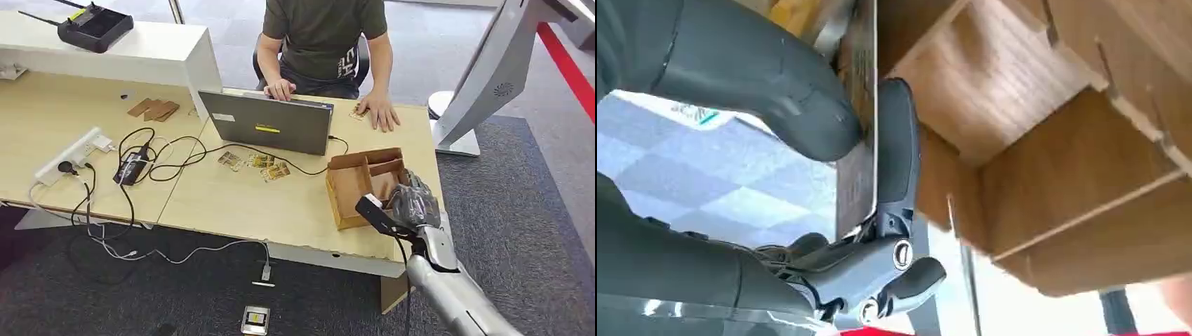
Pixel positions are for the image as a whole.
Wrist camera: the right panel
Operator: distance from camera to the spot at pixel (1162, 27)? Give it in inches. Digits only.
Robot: 6.0
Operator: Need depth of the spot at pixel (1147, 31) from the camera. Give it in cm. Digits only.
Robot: 15.5
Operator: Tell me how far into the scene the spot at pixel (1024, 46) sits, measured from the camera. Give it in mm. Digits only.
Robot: 170
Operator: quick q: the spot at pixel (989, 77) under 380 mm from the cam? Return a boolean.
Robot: True
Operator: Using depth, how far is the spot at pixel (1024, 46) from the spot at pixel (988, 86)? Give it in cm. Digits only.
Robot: 2.4
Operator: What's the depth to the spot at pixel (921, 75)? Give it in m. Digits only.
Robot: 0.189
